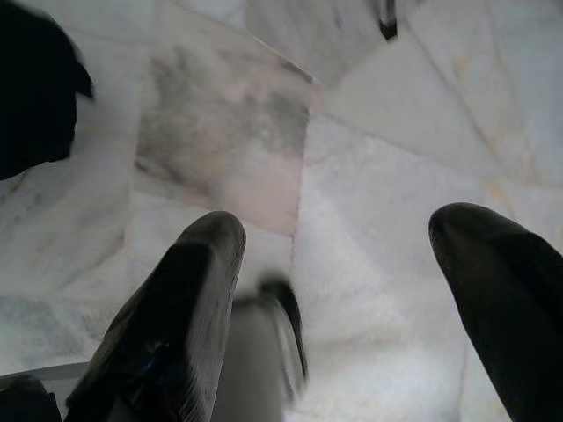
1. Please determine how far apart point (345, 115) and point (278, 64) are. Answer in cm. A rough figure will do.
15
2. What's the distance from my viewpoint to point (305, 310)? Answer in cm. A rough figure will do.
62
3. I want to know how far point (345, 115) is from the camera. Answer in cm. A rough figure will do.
63
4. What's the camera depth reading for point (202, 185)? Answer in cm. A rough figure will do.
62
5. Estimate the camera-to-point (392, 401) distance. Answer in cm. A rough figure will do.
63
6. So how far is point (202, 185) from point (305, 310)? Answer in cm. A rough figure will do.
28
